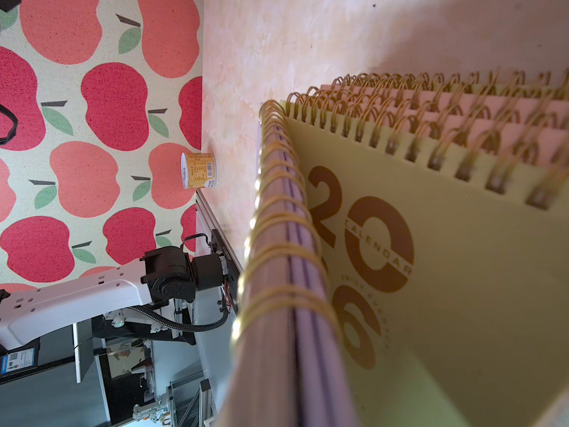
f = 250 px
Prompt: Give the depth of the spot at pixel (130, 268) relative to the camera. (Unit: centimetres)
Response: 40.9

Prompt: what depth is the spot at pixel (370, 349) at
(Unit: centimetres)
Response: 11.6

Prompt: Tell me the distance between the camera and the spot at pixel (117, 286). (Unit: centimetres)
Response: 38.4

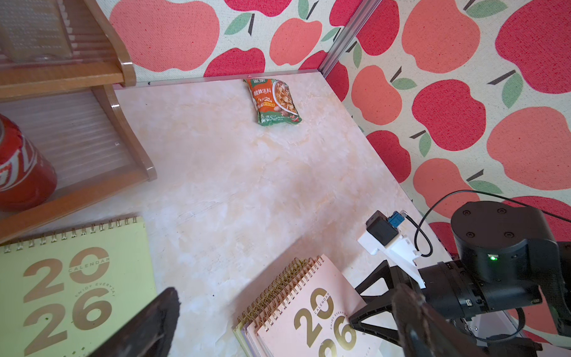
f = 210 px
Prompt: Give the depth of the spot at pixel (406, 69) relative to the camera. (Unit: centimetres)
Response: 60.6

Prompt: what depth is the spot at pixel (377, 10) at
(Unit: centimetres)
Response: 60.9

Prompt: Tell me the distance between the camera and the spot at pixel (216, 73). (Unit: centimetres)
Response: 50.2

